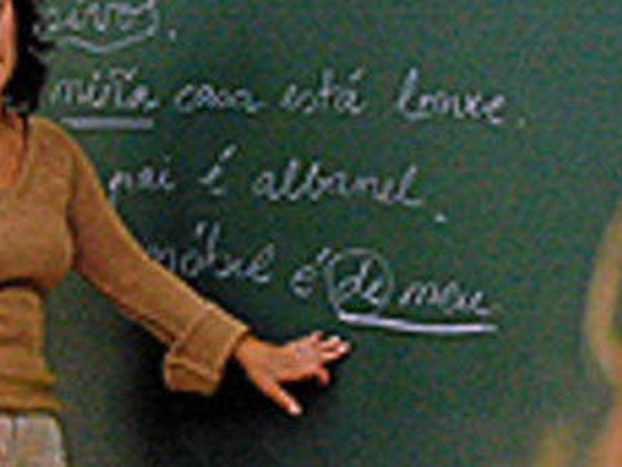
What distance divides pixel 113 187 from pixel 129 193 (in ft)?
0.11

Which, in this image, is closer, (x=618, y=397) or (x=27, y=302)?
(x=618, y=397)

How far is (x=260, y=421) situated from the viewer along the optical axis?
3.09m

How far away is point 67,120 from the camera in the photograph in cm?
327

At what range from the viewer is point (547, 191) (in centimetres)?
298

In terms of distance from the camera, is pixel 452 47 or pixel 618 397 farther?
pixel 452 47

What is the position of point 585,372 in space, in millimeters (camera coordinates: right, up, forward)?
(474, -241, 2944)

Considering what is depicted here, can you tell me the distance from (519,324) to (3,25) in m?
0.99

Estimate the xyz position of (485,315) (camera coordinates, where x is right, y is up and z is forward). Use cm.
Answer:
(31, -14, 300)

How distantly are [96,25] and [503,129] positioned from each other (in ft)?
2.64

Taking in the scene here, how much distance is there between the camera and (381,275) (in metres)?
3.06

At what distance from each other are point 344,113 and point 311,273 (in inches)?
11.5

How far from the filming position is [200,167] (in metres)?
3.19

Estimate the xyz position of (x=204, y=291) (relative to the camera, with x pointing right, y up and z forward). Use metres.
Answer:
(-0.19, -0.11, 3.16)

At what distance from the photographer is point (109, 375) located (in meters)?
3.20

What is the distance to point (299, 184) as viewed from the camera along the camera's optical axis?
10.3ft

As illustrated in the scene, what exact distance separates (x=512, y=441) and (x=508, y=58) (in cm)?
67

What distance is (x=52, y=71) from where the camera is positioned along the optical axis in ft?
10.8

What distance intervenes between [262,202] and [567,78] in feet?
1.96

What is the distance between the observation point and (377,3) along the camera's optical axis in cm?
310
